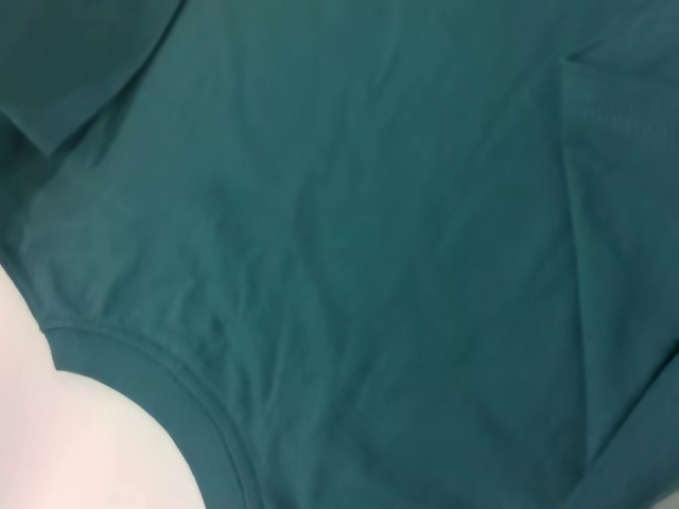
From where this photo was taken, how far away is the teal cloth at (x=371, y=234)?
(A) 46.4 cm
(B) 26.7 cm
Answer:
(B)
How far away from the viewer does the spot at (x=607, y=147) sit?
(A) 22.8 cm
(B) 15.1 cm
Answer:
(A)
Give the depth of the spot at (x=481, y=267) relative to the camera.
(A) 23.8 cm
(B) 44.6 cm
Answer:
(A)
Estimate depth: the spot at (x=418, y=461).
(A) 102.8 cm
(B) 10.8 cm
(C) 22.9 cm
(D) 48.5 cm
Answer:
(C)
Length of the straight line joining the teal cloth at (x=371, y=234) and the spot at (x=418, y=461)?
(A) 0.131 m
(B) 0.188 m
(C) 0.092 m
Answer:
(C)
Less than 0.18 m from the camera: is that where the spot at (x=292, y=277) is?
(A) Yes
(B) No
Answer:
(B)
